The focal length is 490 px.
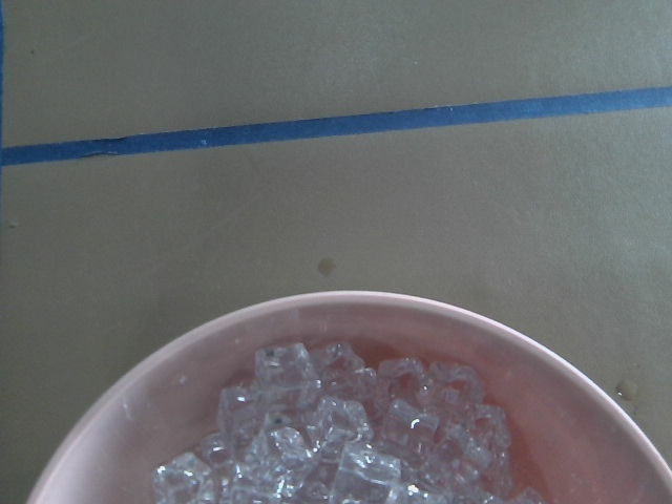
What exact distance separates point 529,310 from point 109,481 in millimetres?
192

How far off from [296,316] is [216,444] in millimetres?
79

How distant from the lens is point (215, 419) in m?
0.193

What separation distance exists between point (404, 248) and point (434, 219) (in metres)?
0.021

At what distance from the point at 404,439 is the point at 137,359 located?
0.138 metres

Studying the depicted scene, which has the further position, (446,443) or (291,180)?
(291,180)

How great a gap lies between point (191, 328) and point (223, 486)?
8.0 cm

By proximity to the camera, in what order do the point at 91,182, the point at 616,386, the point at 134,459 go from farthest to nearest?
the point at 91,182 → the point at 616,386 → the point at 134,459

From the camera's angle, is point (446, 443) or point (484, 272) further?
point (484, 272)

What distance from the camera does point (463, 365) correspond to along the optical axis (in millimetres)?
188

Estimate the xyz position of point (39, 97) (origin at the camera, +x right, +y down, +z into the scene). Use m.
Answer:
(-0.161, -0.083, 0.262)

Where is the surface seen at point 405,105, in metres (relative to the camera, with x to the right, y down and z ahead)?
(0.036, -0.075, 0.252)

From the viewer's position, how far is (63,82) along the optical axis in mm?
262

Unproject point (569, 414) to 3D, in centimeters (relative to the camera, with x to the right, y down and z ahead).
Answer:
(7.5, 5.3, 15.6)

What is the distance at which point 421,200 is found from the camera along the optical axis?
0.806ft

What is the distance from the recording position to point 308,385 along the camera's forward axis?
19.1 cm

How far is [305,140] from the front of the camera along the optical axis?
0.828ft

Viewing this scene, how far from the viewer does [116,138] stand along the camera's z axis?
0.843ft

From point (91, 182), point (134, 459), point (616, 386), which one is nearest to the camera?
point (134, 459)

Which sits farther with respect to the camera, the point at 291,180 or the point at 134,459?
the point at 291,180

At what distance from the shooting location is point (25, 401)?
0.242 meters

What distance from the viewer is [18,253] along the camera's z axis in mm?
252

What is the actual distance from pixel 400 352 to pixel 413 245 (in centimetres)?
6.6
